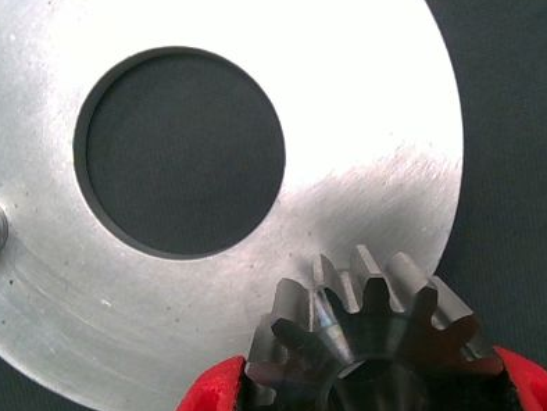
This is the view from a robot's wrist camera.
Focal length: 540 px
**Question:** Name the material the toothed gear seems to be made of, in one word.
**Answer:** Metal

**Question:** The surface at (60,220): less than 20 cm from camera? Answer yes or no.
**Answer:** yes

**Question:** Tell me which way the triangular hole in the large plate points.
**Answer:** The large hole in the plate is round, not triangular.

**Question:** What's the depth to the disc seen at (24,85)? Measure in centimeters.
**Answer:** 13.5 cm

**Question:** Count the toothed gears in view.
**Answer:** One gear

